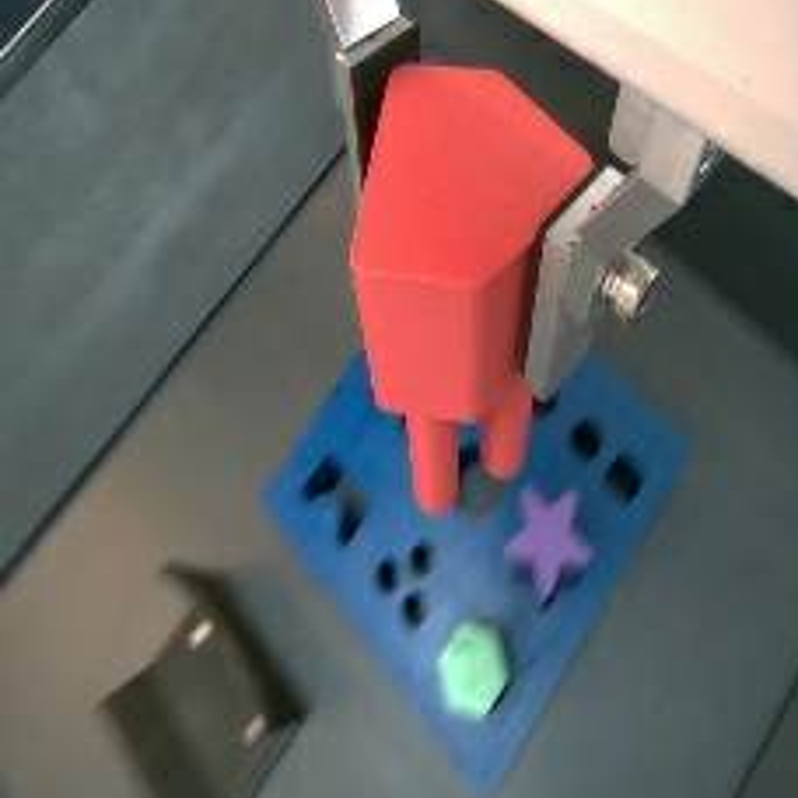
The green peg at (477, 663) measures 42 millimetres across.
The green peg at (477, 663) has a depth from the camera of 325 millimetres.
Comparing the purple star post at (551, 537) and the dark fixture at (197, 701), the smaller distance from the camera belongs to the purple star post.
